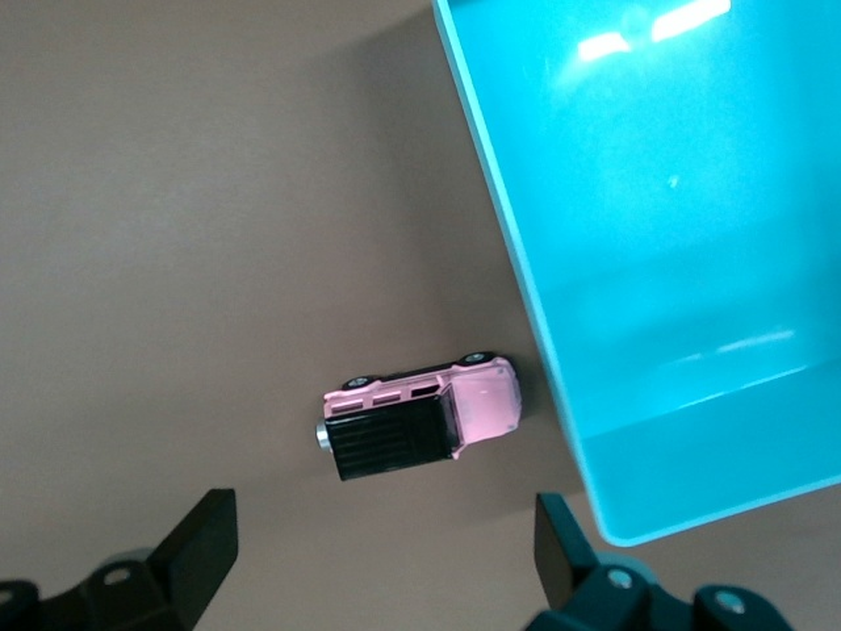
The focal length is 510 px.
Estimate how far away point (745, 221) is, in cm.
32.5
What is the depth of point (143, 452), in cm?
35.9
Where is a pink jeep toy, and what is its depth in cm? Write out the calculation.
Pixel: (404, 420)
Endpoints: (317, 436), (519, 394)
Apparent span = √((519 − 317)² + (436 − 394)²) = 206 px
Physical span ≈ 13.1 cm
Depth = focal length × physical span ÷ apparent span = 510 × 13.1 ÷ 206 = 32.4 cm
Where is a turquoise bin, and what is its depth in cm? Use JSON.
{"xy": [659, 137], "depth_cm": 31.5}
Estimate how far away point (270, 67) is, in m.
0.306
